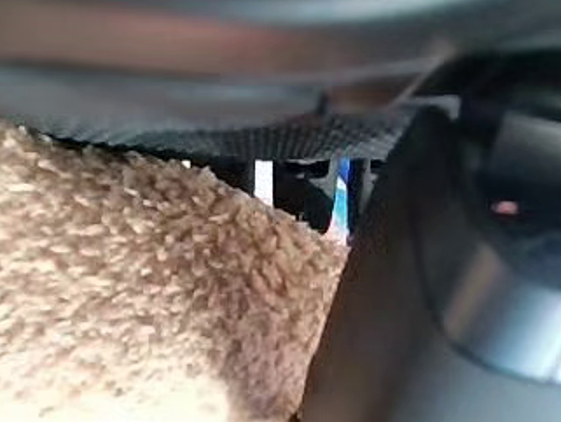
(1) What depth would a depth sensor at the camera report for point column 32, row 288? (in millimeters) Digits only.
Solution: 71
(2) distance camera point column 72, row 184
(in millimeters) Digits only.
Solution: 73
(3) How far does point column 271, row 300 lie from the point of view of this shot? (in millimeters) Digits only.
Solution: 84
(4) Where along the depth axis is point column 35, row 221, counting from the camera? (in millimeters) Digits only.
Solution: 72
(5) What's the 3D distance point column 72, row 184 to point column 189, row 270? (in millimeters) Digits only.
Solution: 20
(6) I need to know: is point column 189, row 270 over 40 mm from the camera? Answer yes or no.
Solution: yes
(7) Does point column 49, row 338 sit beyond the 60 mm mark from the camera? Answer yes or no.
Solution: yes
